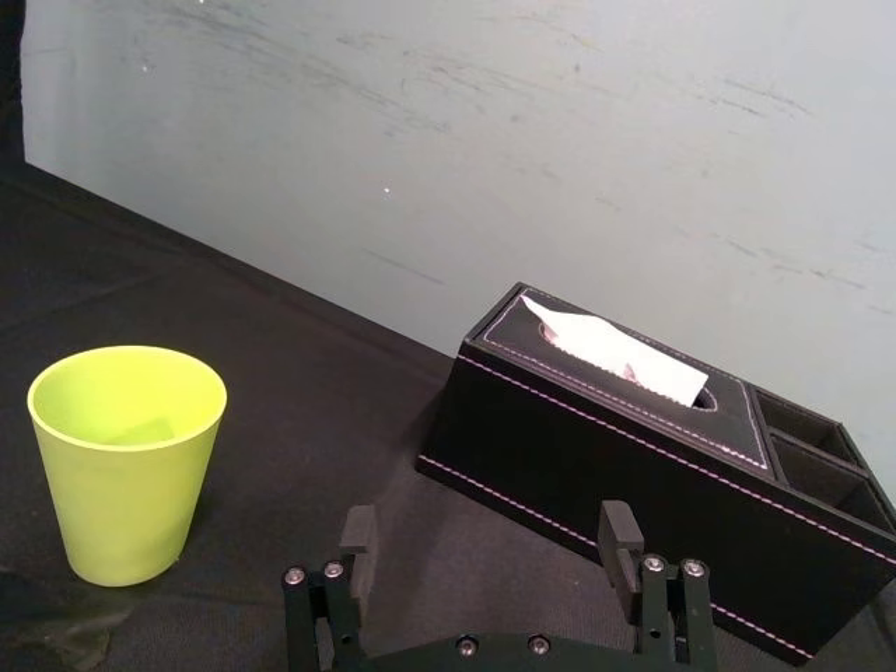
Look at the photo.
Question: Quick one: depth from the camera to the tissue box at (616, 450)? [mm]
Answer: Maybe 286 mm.

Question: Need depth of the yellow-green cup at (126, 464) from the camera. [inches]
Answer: Close to 7.1 in.

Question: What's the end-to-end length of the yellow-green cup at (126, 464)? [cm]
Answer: I'd put the yellow-green cup at (126, 464) at 9.5 cm.

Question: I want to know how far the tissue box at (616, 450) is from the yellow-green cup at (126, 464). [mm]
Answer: roughly 220 mm

